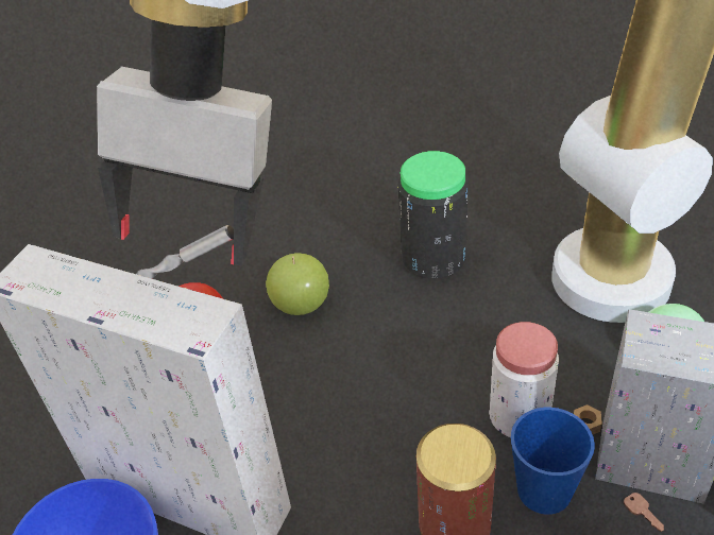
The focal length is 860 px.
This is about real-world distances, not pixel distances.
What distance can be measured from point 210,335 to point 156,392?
84mm

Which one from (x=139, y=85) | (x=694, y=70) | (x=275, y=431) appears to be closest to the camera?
(x=139, y=85)

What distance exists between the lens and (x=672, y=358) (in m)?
0.714

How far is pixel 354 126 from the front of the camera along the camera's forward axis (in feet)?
4.176

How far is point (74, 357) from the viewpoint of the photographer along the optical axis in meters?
0.670

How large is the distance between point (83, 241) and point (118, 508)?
0.442 meters

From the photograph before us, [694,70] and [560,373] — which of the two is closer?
[694,70]

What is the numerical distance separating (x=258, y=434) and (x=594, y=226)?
1.437 feet

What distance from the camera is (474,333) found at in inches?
38.28

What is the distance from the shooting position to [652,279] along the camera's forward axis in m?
0.965

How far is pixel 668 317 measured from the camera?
745 millimetres

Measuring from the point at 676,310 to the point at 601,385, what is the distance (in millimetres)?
107

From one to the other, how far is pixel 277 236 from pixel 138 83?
530 millimetres

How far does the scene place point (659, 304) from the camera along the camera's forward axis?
963mm

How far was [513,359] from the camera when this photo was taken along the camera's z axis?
31.20 inches

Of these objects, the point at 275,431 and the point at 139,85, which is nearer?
the point at 139,85

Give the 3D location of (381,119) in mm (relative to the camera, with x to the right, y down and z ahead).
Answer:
(37, -221, 1281)

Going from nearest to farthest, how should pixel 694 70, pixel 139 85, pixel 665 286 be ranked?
1. pixel 139 85
2. pixel 694 70
3. pixel 665 286

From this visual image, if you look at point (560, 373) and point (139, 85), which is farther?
point (560, 373)

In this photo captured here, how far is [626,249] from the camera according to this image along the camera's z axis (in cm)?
92.5

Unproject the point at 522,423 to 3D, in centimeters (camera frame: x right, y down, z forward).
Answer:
(15.0, 14.2, 78.9)

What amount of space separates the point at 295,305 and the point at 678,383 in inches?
16.76

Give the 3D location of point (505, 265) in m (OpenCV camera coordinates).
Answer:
(0.178, -0.002, 1.045)
